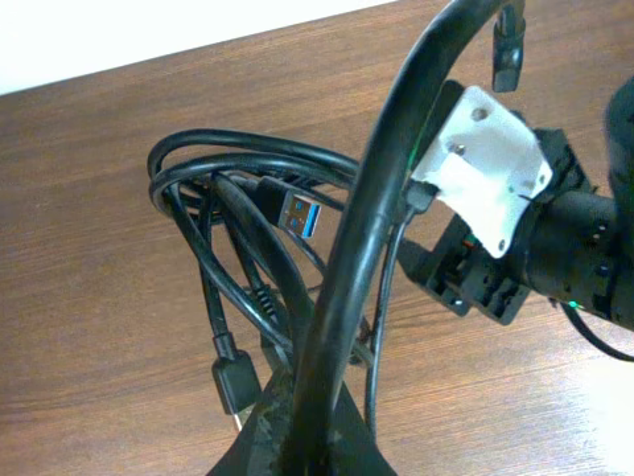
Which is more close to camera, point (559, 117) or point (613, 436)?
point (613, 436)

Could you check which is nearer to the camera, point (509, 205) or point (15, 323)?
point (509, 205)

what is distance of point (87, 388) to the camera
18.8 inches

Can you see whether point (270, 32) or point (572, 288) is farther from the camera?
point (270, 32)

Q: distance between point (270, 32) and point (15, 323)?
18.9 inches

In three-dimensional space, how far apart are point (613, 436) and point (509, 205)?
15.0 inches

